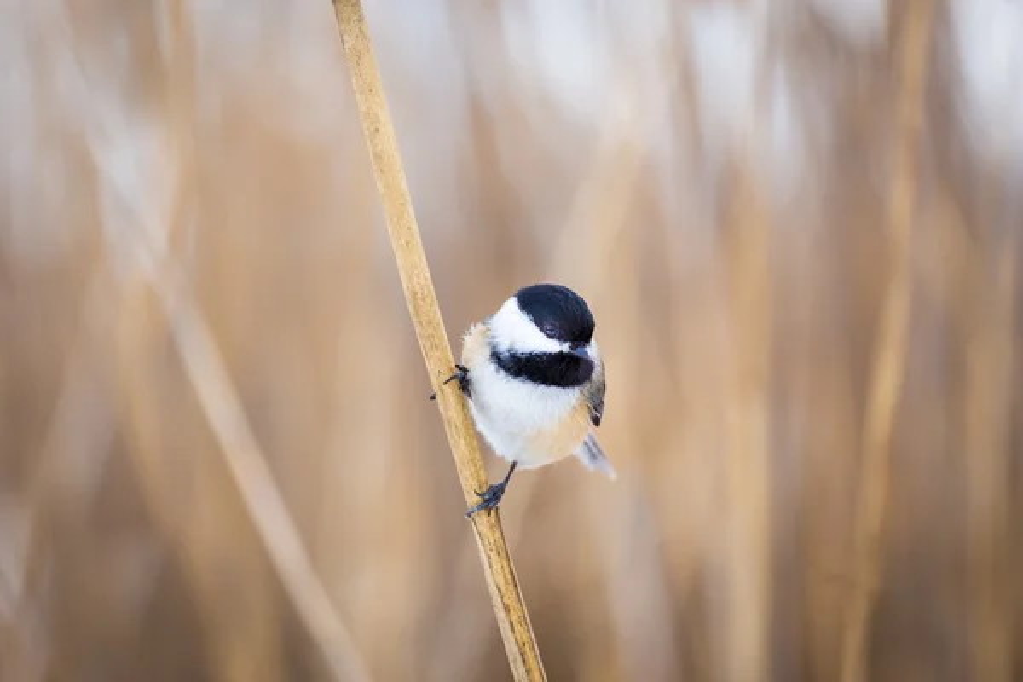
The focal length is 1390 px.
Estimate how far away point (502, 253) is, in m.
0.629
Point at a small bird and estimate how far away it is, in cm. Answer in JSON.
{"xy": [534, 382], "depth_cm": 49.9}
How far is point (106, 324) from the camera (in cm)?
58.4
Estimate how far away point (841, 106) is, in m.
0.585
